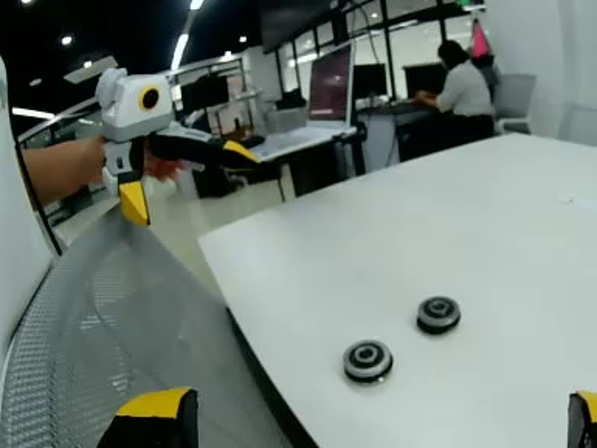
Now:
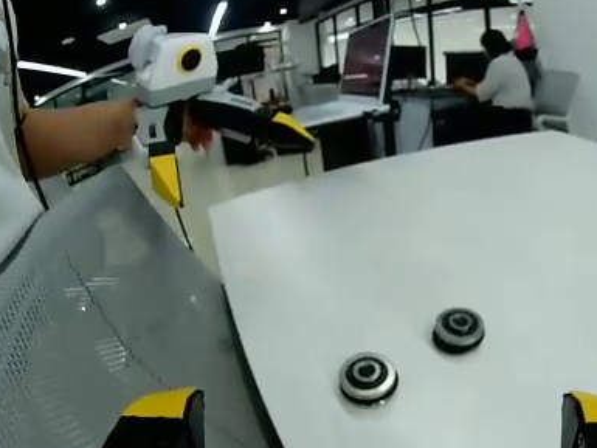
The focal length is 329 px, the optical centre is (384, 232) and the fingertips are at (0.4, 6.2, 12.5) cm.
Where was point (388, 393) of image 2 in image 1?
[385, 371]
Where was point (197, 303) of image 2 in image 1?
[205, 325]
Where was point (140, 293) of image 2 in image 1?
[152, 319]
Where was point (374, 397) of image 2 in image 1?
[374, 374]
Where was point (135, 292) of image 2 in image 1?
[147, 318]
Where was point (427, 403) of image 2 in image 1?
[418, 380]
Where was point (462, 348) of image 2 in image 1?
[442, 328]
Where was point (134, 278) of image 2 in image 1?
[145, 306]
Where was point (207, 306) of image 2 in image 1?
[214, 328]
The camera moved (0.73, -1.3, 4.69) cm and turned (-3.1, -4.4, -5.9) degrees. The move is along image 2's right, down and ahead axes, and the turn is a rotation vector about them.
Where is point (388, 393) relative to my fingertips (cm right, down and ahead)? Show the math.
Match in image 1: (385, 371)
Lens distortion: too large to triangulate
Depth by eye ≈ 21.4 cm
Right of the camera ≈ 0.3 cm
Down from the camera ≈ 11.5 cm
Offset = (right, down, depth) - fingertips = (0.3, 11.5, 21.4) - (0.4, 6.2, 12.5) = (-0.1, 5.3, 8.9) cm
Between the fingers? no
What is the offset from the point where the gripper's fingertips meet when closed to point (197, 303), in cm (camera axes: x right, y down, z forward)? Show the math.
Match in image 1: (205, 325)
Lens distortion: large, but it mostly cancels out here
Corrected for the turn = (205, 325) rotated by (3.1, 4.4, 5.9) degrees = (231, 286)
Shift in x = 231 - 197 = 34 px
Pixels from centre = 231 - 384 = -153 px
Depth = (focal length × move right - pixels from centre × move ahead) / shift = (329 × 0.73 - (-153) × 4.69) / 34 = (240.17 - (-717.57)) / 34 = 957.74 / 34 = 28.2 cm
Right of the camera ≈ -18.4 cm
Down from the camera ≈ 7.0 cm
Offset = (right, down, depth) - fingertips = (-18.4, 7.0, 28.2) - (0.4, 6.2, 12.5) = (-18.8, 0.8, 15.7) cm
Between the fingers? no
